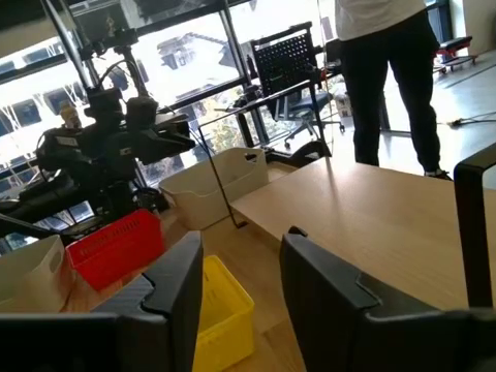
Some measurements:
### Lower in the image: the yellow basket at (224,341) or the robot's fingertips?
The yellow basket at (224,341)

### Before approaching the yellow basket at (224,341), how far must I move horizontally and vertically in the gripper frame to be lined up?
1 mm left, 173 mm down

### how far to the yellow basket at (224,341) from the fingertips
Approximately 217 mm

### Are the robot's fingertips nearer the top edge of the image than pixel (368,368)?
Yes

